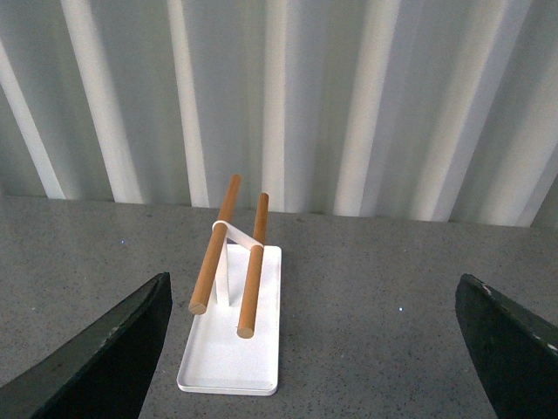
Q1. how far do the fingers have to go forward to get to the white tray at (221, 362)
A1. 7.1 inches

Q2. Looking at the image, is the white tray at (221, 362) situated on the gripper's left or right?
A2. Left

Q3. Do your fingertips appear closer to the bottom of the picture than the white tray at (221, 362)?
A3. No

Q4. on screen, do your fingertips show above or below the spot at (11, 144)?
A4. Below

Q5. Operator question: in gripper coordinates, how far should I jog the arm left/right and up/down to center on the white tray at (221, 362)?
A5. 2.9 inches left, 10.7 inches down

